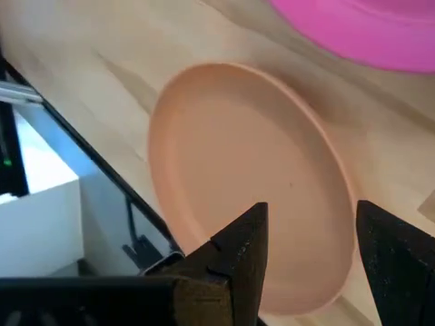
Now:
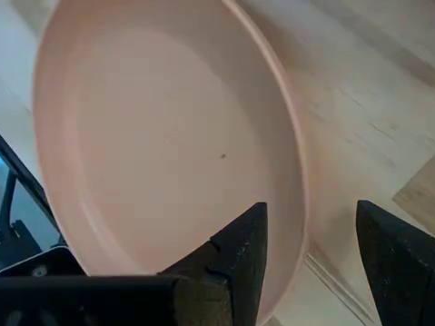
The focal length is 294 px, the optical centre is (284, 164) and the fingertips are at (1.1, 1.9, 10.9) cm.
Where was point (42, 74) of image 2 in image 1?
[155, 131]
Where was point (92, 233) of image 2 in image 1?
[197, 242]
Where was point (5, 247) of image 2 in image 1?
[140, 255]
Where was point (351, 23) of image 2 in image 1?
[373, 92]
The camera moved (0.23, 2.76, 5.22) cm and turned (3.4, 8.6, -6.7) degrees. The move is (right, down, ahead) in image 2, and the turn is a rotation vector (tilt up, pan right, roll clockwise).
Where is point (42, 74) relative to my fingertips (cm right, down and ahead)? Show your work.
Same point in image 1: (155, 131)
Lens distortion: small
Without the rotation = (155, 131) rotated by (-3.4, -8.6, 6.7) degrees = (104, 128)
Shift in x = 104 − 42 = 62 px
Pixels from centre = 104 − 284 = -180 px
Depth = (focal length × move right − pixels from centre × move ahead) ÷ shift = (294 × 0.23 − (-180) × 5.22) ÷ 62 = (67.62 − (-939.6)) ÷ 62 = 1007.22 ÷ 62 = 16.2 cm
Right of the camera ≈ -13.5 cm
Down from the camera ≈ -5.1 cm
Offset = (right, down, depth) − fingertips = (-13.5, -5.1, 16.2) − (1.1, 1.9, 10.9) = (-14.6, -7.0, 5.3) cm
Between the fingers? no
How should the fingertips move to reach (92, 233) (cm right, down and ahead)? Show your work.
Same point in image 1: (197, 242)
Lens distortion: small
Without the rotation = (197, 242) rotated by (-3.4, -8.6, 6.7) degrees = (134, 252)
Shift in x = 134 − 92 = 42 px
Pixels from centre = 134 − 284 = -150 px
Depth = (focal length × move right − pixels from centre × move ahead) ÷ shift = (294 × 0.23 − (-150) × 5.22) ÷ 42 = (67.62 − (-783)) ÷ 42 = 850.62 ÷ 42 = 20.3 cm
Right of the camera ≈ -13.4 cm
Down from the camera ≈ 4.9 cm
Offset = (right, down, depth) − fingertips = (-13.4, 4.9, 20.3) − (1.1, 1.9, 10.9) = (-14.5, 3.0, 9.4) cm
Between the fingers? no
